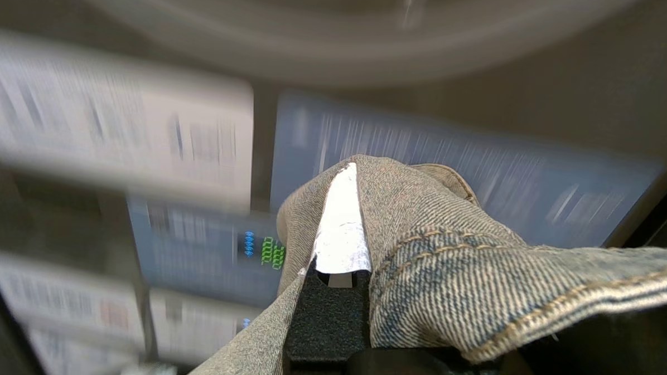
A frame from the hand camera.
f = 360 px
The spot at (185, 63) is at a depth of 0.234 m.
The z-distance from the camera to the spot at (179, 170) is 0.283 m.
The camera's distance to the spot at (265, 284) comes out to 0.353 m.
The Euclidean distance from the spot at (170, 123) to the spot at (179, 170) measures 0.040 m.
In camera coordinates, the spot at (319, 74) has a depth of 0.228 m.
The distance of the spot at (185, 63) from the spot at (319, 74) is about 0.086 m.
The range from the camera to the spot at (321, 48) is 0.220 m.
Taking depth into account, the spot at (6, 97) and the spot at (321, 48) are 0.234 m apart.
